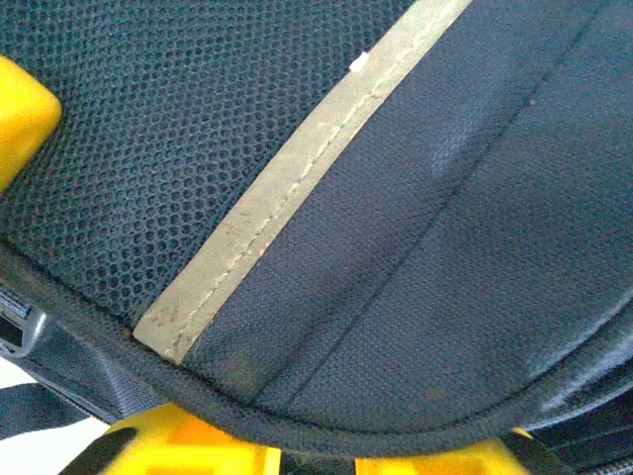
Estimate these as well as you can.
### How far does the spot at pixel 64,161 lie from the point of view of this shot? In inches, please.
3.2 in.

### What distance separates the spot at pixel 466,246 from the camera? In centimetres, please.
7.6 cm.

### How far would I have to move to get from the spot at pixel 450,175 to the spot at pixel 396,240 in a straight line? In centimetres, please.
1.7 cm.

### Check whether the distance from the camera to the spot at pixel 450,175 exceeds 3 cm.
Yes.

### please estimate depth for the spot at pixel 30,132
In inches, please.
2.7 in.

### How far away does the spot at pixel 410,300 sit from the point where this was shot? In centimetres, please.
7.4 cm.

